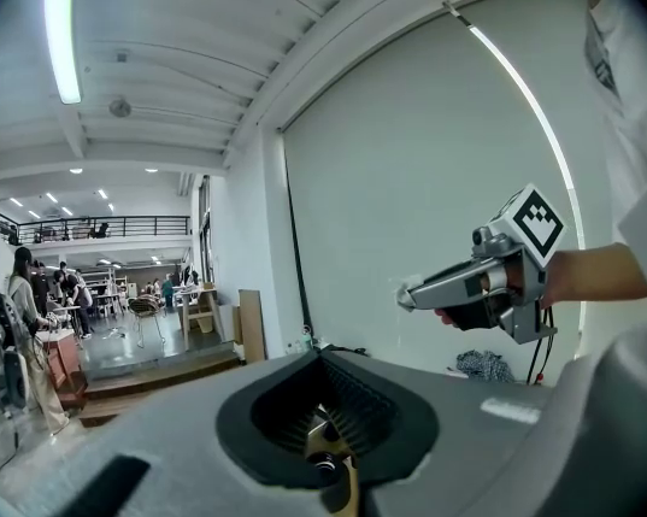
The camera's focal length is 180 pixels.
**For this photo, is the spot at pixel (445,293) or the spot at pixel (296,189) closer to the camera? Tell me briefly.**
The closer one is the spot at pixel (445,293).

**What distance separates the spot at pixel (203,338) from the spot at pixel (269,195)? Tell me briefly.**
It comes to 230 centimeters.

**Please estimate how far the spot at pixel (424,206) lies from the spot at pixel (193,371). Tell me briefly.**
248 centimeters or so.

